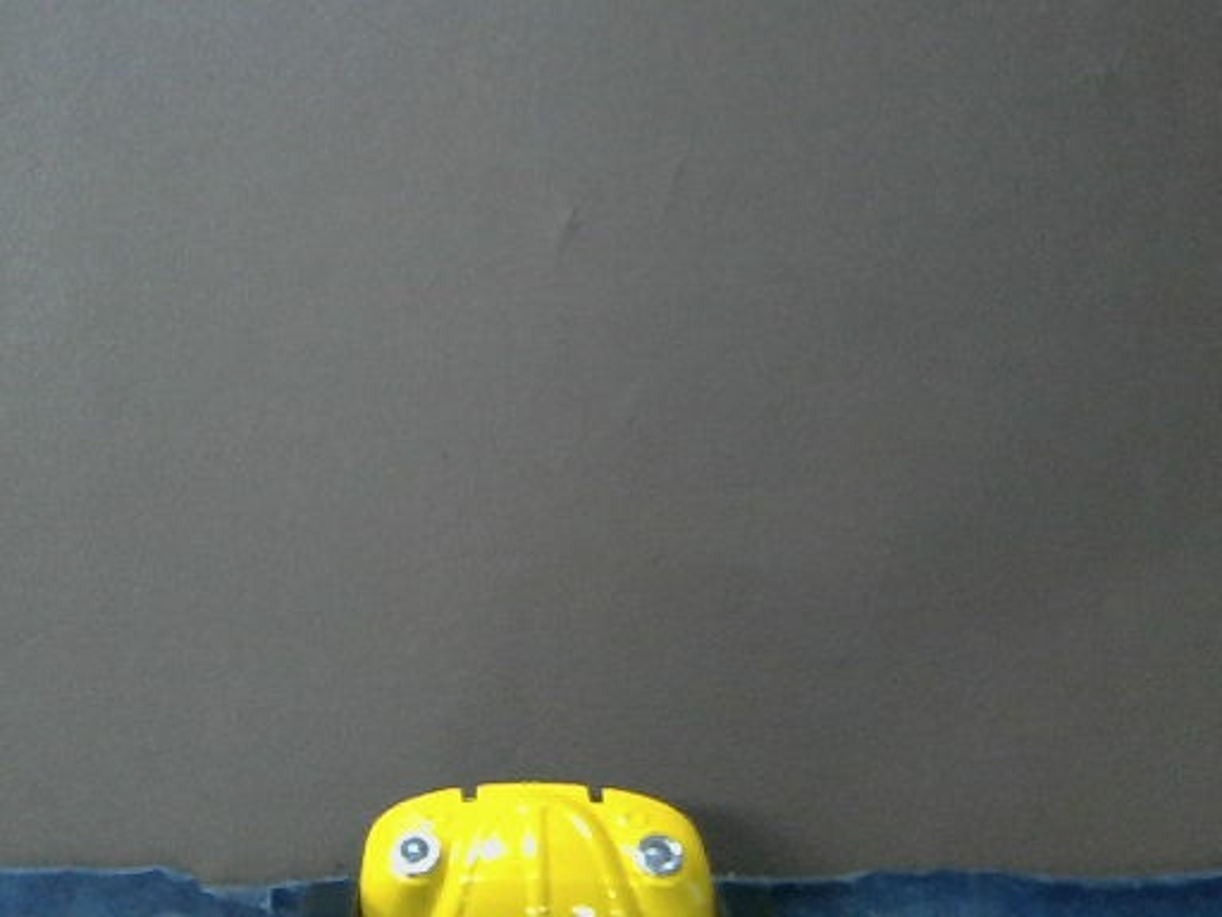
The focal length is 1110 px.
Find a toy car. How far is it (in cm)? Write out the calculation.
Pixel: (533, 860)
Edges: (361, 848), (705, 848)
Apparent span = 705 − 361 = 344 px
Real span ≈ 4.6 cm
Distance from the camera = focal length × real span ÷ apparent span = 1110 × 4.6 ÷ 344 = 14.8 cm
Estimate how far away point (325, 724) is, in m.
0.177
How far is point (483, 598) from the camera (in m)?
0.178
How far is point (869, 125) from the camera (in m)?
0.183
